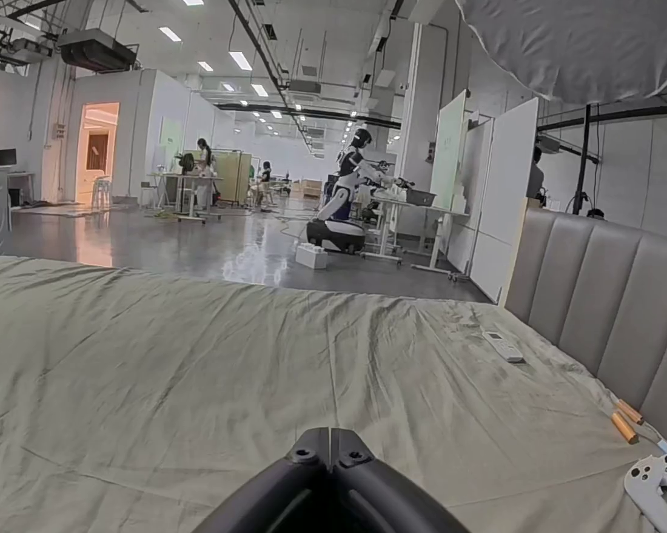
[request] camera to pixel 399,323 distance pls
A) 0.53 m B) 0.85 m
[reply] B
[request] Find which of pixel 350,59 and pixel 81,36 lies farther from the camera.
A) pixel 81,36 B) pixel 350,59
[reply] B
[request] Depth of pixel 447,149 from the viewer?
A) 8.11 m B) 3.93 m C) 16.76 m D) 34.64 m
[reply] B
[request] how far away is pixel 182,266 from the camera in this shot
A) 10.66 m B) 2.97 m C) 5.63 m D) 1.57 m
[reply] B
